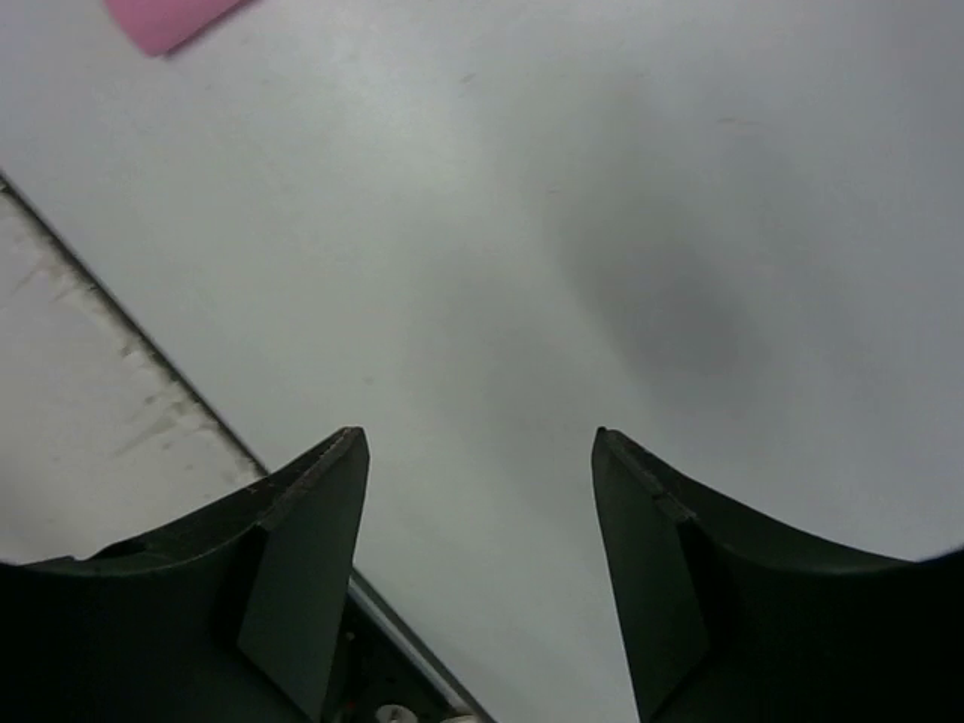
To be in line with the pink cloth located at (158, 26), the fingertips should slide 0.132 meters left.
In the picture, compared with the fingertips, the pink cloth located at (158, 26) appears higher.
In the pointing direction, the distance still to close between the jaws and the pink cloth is 0.178 meters.
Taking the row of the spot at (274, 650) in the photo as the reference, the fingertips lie above it.
